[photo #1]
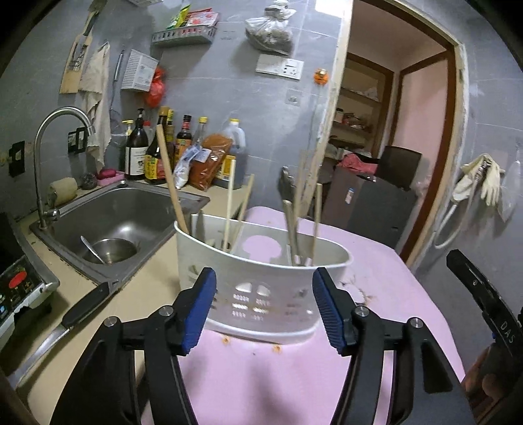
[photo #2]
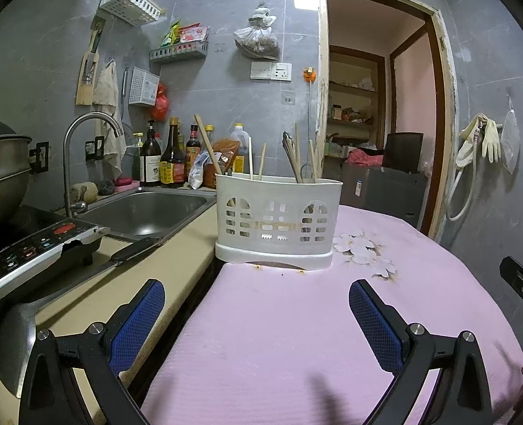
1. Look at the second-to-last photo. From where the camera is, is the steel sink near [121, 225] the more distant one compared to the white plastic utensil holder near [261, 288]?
yes
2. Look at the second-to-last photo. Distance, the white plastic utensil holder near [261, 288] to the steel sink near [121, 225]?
Looks like 595 mm.
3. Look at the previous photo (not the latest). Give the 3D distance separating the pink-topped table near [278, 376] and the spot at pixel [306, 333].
Looks like 66 mm.
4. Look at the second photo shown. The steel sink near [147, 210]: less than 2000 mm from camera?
yes
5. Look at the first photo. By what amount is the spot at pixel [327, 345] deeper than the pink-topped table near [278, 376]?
The gap is 47 mm.
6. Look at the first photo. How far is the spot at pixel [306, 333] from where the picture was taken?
Maybe 217 mm.
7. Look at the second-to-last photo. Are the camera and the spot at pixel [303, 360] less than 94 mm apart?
no
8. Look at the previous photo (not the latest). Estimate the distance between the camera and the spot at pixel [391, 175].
It's about 1280 mm away.
